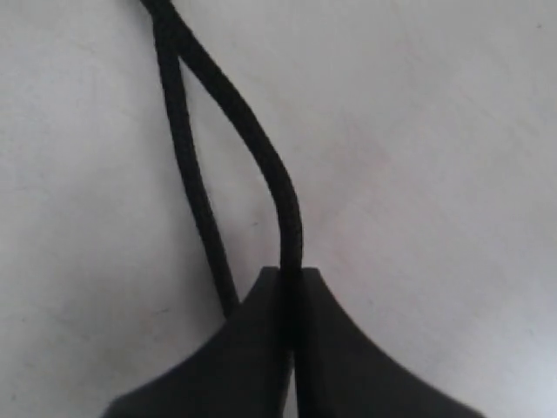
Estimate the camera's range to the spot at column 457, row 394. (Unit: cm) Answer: Approximately 17.8 centimetres.
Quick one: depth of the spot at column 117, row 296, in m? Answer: 0.133 metres or so.
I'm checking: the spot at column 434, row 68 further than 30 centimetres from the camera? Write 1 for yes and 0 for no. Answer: 0
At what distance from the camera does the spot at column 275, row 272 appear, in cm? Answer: It's about 11.4 centimetres away.
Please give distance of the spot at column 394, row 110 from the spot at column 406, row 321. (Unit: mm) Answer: Roughly 82 millimetres.
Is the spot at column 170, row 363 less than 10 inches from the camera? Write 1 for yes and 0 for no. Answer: 1
